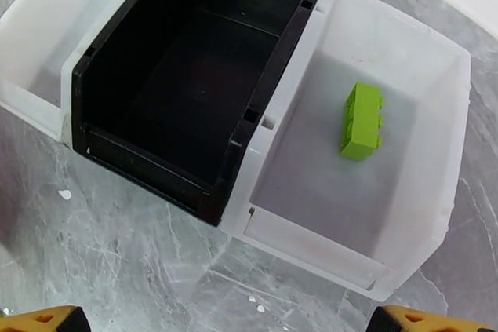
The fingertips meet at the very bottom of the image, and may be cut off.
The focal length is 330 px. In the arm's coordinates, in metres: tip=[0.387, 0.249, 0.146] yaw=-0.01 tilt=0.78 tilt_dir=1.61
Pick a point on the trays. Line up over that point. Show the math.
Trays: pixel (252, 125)
Going straight down, the gripper lands at: (239, 294)
Error right in the image ≈ 0.009 m
Error up in the image ≈ 0.089 m
Image right, in the arm's axes = (cos(yaw), sin(yaw)) = (cos(-0.01), sin(-0.01)) = (1.000, -0.010)
Image up, in the arm's axes = (-sin(yaw), cos(yaw)) = (0.010, 1.000)
Move = error right × image right + error up × image up = 0.009 × (1.000, -0.010) + 0.089 × (0.010, 1.000) = (0.010, 0.089) m
Goal = tip + move = (0.387, 0.249) + (0.010, 0.089) = (0.397, 0.338) m
Length of the move = √(0.010² + 0.089²) = 0.090 m
Lined up before moving (within 0.02 m)? 0.090 ≥ 0.02, so no
